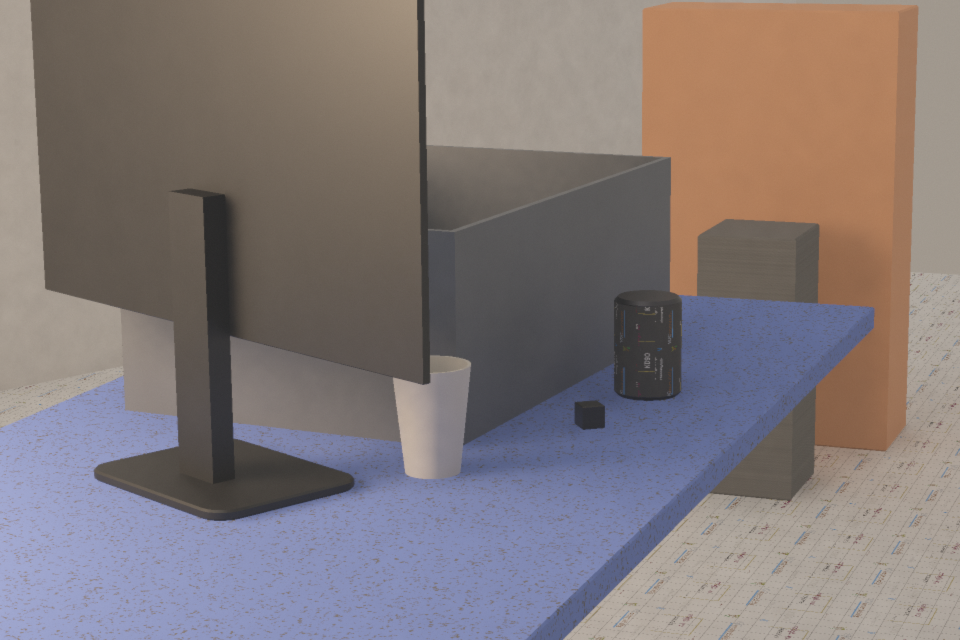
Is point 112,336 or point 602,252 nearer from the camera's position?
point 602,252

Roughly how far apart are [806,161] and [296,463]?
2.73 metres

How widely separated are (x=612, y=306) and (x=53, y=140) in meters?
0.69

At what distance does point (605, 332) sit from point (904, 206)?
7.693 ft

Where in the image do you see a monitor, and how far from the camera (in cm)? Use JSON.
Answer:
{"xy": [238, 205], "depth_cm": 198.0}

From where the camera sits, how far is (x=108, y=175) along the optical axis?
213.5cm

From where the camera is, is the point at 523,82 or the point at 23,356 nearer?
the point at 23,356

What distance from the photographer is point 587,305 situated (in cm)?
246.1

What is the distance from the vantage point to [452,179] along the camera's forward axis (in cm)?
279.3

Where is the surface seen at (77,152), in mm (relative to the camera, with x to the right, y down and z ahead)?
(-402, -167, 2171)

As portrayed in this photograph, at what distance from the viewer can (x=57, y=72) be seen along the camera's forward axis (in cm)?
217.7

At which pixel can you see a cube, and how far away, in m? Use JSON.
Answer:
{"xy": [589, 415], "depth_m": 2.247}

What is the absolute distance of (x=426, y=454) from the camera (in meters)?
2.07

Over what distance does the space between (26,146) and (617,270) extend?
3058 millimetres

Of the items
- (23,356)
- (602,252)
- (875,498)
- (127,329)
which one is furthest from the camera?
(23,356)

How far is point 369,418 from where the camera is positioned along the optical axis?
221.9 cm

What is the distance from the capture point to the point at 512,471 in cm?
209.7

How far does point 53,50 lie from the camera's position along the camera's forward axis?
7.140ft

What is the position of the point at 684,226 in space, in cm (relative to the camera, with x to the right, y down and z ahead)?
(44.8, -20.5, 476.7)
